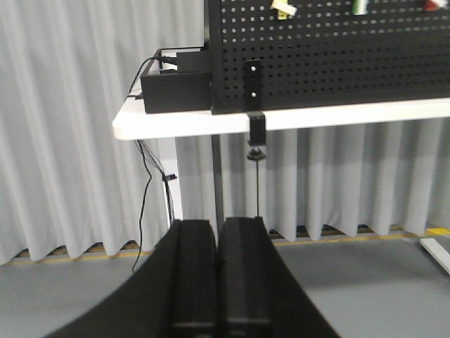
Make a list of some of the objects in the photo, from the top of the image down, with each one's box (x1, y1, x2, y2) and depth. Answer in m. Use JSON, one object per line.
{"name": "black pegboard", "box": [209, 0, 450, 113], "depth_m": 0.615}
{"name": "white curtain", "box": [0, 0, 450, 263], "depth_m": 1.264}
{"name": "black box", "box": [141, 47, 211, 113], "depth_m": 0.654}
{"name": "white panel", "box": [112, 98, 450, 139], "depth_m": 0.632}
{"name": "white panel", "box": [158, 138, 184, 228], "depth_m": 0.905}
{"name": "yellow object", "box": [426, 227, 450, 236], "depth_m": 1.651}
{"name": "white panel", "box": [420, 238, 450, 274], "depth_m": 1.487}

